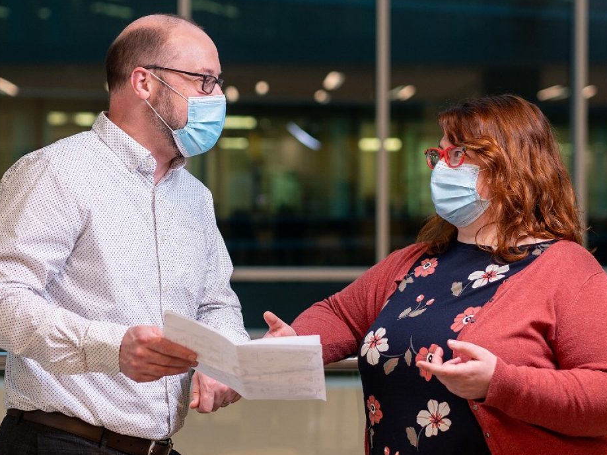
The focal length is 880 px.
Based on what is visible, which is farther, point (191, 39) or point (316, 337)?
point (191, 39)

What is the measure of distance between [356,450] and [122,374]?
1.12m

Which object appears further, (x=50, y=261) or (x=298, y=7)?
(x=298, y=7)

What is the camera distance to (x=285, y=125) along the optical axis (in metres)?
7.90

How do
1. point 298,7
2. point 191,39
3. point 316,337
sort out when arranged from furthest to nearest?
point 298,7 > point 191,39 > point 316,337

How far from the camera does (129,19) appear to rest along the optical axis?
7.35m

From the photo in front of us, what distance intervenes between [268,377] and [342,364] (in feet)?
2.78

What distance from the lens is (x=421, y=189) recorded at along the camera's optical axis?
7.56 meters

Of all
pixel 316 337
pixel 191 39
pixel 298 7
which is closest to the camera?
pixel 316 337

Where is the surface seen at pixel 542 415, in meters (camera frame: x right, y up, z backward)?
(0.49, -0.38, -1.81)

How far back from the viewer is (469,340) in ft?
6.36

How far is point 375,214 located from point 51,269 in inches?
228

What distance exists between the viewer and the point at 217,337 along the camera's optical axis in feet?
5.73

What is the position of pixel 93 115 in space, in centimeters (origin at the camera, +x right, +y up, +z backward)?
(-184, 98, -768)

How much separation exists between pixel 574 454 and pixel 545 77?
609 cm

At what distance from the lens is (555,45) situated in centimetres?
751

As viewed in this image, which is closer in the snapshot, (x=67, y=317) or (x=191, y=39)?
(x=67, y=317)

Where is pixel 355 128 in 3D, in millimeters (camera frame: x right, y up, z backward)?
(450, 867, -7717)

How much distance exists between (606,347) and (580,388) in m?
0.11

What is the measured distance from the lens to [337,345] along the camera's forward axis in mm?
2340

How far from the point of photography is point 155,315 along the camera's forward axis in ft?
6.84

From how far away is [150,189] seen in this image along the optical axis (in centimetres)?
219

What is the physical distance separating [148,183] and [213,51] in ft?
1.31
